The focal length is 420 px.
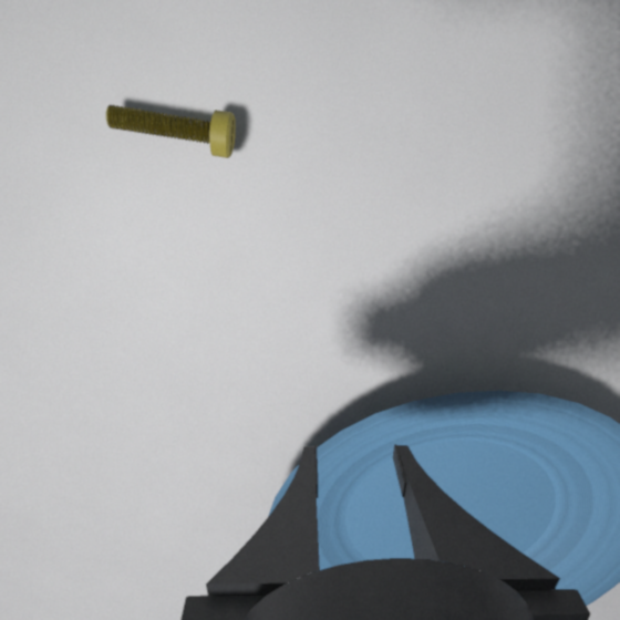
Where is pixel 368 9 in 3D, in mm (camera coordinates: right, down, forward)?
(19, -98, 138)

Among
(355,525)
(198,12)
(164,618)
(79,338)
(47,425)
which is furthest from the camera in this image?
(164,618)

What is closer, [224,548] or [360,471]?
[360,471]

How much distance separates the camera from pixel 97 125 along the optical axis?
15.4 centimetres

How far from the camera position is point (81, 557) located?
10.67 inches

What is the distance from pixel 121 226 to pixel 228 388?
89 millimetres

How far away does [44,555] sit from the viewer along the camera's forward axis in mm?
270

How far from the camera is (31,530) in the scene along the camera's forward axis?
0.26m

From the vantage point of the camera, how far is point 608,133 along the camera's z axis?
0.15 m

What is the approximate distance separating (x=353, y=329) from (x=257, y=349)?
0.151 ft

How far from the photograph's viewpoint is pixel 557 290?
0.602ft

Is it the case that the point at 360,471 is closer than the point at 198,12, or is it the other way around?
the point at 198,12

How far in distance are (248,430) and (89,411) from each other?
0.268 ft

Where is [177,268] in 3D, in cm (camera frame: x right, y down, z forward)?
(-5.6, -1.8, 18.0)

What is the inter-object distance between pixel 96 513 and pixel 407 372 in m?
0.20

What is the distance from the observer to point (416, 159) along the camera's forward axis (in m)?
0.16

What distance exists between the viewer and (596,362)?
20.1 cm
